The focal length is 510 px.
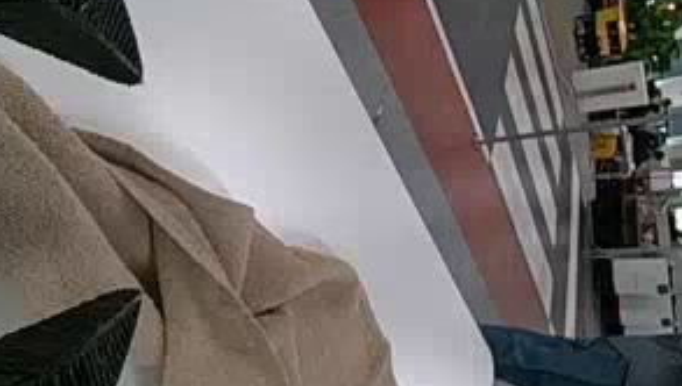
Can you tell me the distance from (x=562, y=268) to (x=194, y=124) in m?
6.235

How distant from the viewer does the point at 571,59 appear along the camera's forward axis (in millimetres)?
7974

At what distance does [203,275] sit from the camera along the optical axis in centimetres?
29.7

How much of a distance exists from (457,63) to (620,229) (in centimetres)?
629.4

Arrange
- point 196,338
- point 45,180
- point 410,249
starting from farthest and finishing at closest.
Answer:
1. point 410,249
2. point 196,338
3. point 45,180

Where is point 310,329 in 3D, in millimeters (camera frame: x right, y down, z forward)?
(-23, 104, 386)

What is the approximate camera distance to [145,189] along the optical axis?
0.935ft

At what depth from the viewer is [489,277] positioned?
3.588 m

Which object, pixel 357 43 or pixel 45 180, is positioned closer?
pixel 45 180

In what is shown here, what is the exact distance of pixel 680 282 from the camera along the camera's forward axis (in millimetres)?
8021

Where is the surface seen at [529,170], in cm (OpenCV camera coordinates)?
(185.2, -22.0, 499.3)

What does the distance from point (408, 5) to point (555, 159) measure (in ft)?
13.545

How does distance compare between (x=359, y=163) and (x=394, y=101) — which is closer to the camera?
(x=359, y=163)

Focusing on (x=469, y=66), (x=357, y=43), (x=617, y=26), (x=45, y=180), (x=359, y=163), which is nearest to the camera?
(x=45, y=180)

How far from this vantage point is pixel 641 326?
25.957 ft

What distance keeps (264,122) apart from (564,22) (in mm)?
8379

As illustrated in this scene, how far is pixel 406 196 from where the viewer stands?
599 mm

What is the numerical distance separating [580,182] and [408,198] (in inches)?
315.37

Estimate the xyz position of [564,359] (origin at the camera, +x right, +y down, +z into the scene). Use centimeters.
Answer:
(102.5, 76.5, 233.7)

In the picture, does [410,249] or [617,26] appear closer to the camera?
[410,249]

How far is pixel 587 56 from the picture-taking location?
8.312 meters

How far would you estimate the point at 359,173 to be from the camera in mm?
517

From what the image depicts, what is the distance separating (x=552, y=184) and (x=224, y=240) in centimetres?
616.7
